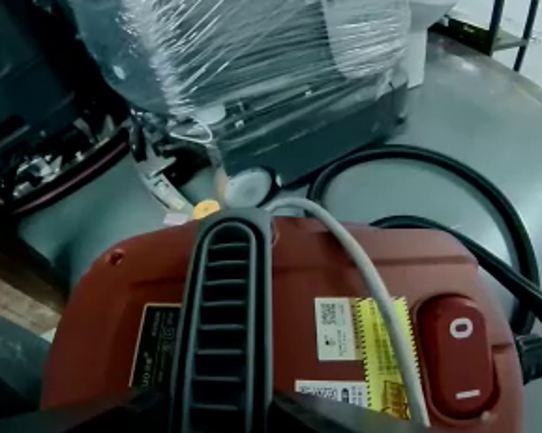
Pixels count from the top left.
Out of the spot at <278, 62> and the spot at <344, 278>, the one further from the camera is the spot at <278, 62>.
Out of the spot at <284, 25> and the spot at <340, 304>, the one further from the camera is the spot at <284, 25>.
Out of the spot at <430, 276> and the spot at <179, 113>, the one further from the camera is the spot at <179, 113>.
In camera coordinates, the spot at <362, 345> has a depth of 11.2 cm.
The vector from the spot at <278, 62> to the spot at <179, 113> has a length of 20.1 cm.
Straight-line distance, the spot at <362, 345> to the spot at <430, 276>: 4.7 cm.
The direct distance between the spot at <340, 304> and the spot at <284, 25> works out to 48.7 cm.
